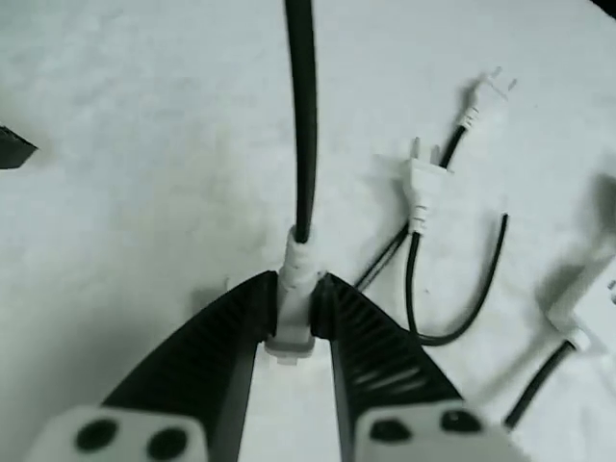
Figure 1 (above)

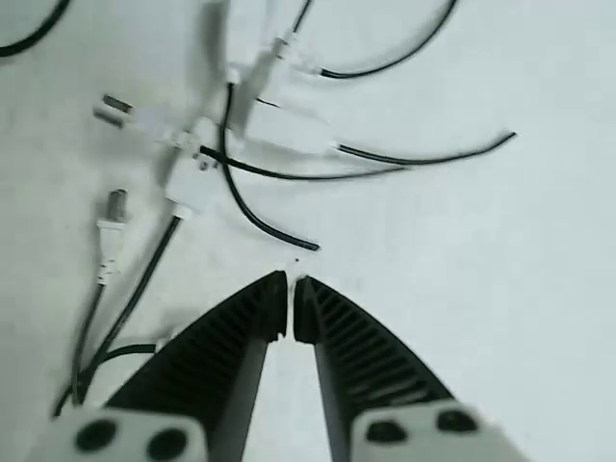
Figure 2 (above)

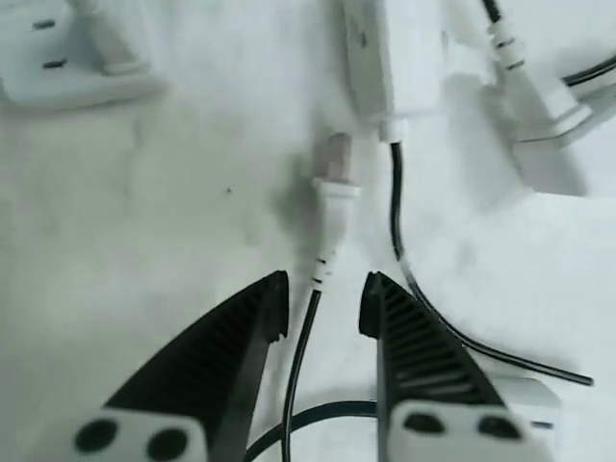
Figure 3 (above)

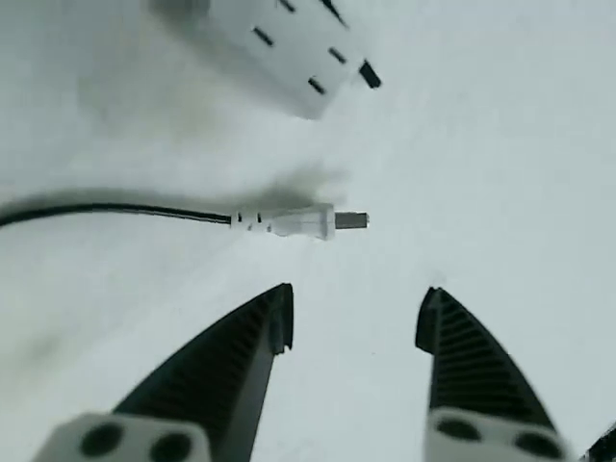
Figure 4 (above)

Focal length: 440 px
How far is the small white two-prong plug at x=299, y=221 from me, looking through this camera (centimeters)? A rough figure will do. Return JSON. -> {"value_cm": 17}
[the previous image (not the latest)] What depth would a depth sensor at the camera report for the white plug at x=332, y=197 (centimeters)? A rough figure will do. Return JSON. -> {"value_cm": 14}
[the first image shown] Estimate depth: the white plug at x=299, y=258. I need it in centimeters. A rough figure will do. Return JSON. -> {"value_cm": 12}
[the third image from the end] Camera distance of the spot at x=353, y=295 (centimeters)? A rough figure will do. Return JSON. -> {"value_cm": 28}
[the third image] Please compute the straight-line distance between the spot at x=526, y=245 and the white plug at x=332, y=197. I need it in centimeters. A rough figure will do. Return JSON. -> {"value_cm": 8}
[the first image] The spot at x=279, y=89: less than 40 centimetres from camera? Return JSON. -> {"value": true}
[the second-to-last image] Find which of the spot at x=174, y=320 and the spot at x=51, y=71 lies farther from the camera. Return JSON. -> {"value": "spot at x=174, y=320"}
